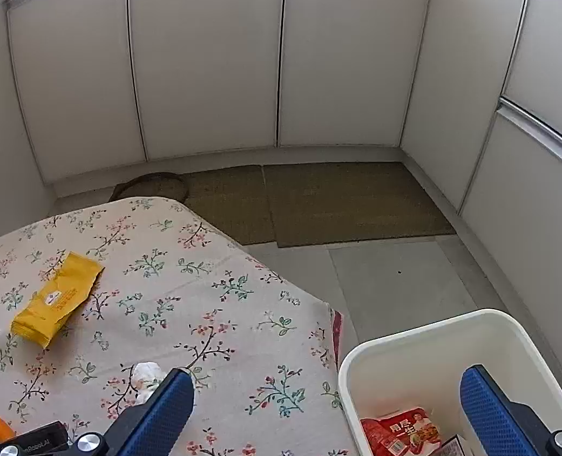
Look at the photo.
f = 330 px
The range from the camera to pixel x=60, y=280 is 32.9 cm.
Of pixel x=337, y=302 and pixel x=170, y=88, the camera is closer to pixel x=337, y=302.
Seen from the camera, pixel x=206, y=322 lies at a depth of 30.2 cm.
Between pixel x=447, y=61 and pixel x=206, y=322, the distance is 82.4 cm.
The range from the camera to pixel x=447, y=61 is 70.6 cm.
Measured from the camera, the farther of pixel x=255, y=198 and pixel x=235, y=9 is pixel x=255, y=198.
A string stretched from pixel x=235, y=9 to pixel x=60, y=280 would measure 73.7 cm.
